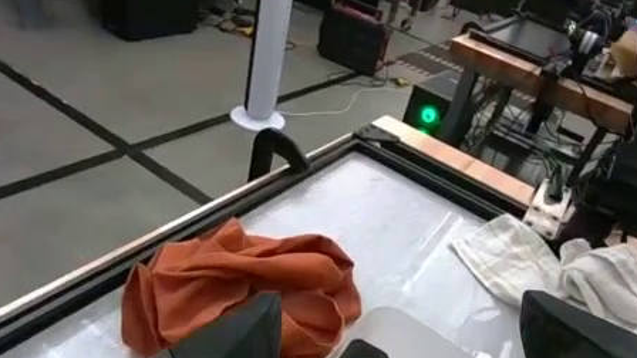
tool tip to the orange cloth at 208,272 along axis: 0.244 m
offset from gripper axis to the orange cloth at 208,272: 0.138 m to the left and 0.101 m down
